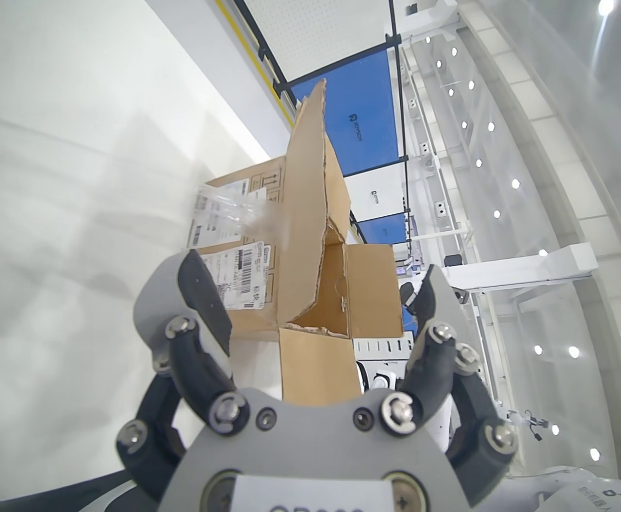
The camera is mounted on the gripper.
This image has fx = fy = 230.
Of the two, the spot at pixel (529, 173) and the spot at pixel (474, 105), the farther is the spot at pixel (474, 105).
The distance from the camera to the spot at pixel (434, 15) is 4.41 m.
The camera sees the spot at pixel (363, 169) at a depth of 3.13 m.
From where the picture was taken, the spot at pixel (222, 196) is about 0.36 m away.
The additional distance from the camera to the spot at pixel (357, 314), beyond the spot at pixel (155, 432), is 0.46 m.
